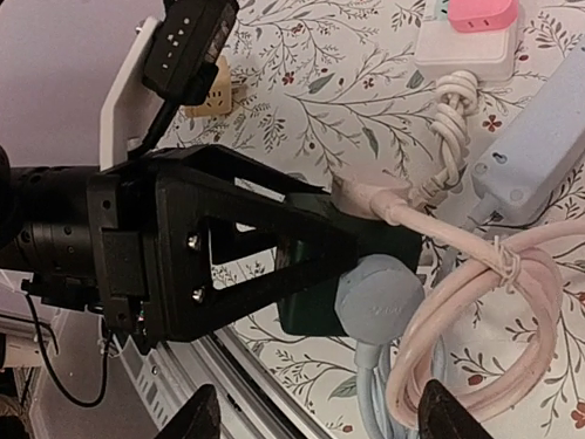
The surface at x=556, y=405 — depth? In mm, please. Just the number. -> 191
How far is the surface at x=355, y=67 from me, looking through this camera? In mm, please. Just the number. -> 369
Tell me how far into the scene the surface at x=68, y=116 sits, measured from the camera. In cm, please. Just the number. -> 54
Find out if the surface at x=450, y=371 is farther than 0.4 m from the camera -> No
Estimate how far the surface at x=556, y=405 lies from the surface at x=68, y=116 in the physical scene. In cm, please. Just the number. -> 67
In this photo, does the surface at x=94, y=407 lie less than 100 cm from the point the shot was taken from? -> Yes
